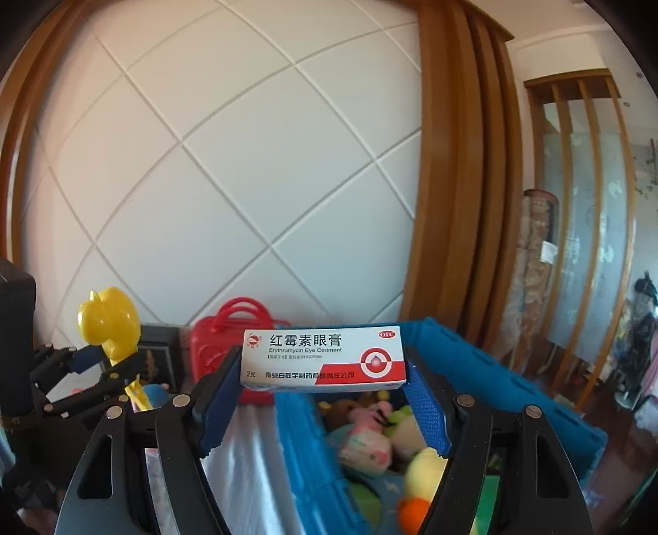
Report the depth value at the red toy suitcase at (229, 329).
(A) 15.7in
(B) 23.7in
Answer:
(B)
Report the depth value at the point at (169, 159).
(A) 22.2in
(B) 101.7in
(C) 217.8in
(D) 47.5in
Answer:
(A)
Report the depth value at the blue crate at (473, 371).
(A) 17.4in
(B) 30.5in
Answer:
(A)
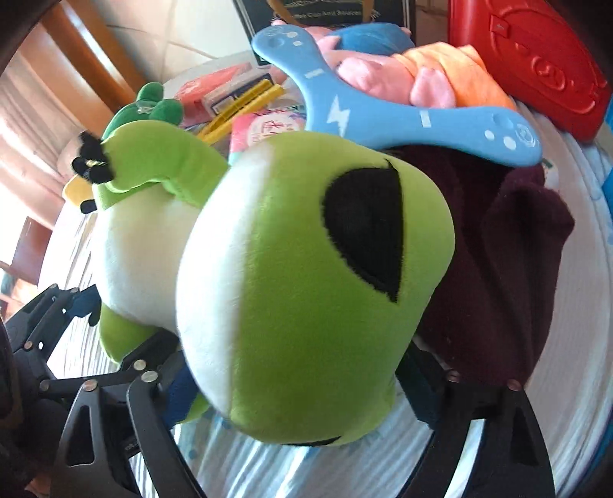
Report the depth value at the point at (150, 255).
(A) 3.6in
(B) 10.5in
(C) 6.2in
Answer:
(A)
Report the depth value at the point at (222, 102).
(A) 18.0in
(B) 3.9in
(C) 8.4in
Answer:
(C)
Report the depth value at the dark maroon cloth at (498, 268).
(A) 2.6in
(B) 4.5in
Answer:
(B)
